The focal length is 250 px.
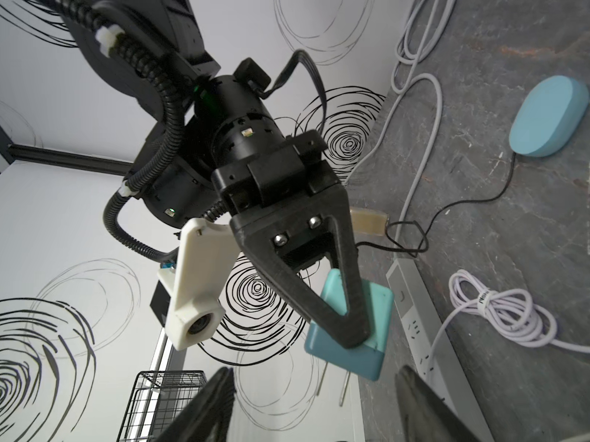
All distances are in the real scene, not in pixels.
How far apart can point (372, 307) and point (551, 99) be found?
0.733 ft

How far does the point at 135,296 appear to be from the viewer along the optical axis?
593mm

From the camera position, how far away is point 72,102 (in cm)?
66.2

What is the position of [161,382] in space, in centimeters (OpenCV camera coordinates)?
(-24.9, 28.5, 48.5)

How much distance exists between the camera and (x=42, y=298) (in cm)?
56.3

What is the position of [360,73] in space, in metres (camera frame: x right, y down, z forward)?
(0.154, -0.320, 0.566)

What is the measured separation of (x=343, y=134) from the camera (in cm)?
68.5

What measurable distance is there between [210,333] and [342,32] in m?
0.568

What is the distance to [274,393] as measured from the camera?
542mm

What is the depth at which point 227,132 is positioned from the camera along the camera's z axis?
0.184 m

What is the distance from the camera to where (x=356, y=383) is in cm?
56.6

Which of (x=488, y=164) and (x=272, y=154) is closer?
(x=272, y=154)

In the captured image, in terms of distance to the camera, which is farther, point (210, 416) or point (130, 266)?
point (130, 266)

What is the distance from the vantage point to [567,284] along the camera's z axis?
7.12 inches

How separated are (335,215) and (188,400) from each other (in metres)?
0.524

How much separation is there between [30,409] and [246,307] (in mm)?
391

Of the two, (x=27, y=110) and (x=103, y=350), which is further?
(x=27, y=110)

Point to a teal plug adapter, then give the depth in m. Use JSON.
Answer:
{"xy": [361, 361], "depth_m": 0.125}
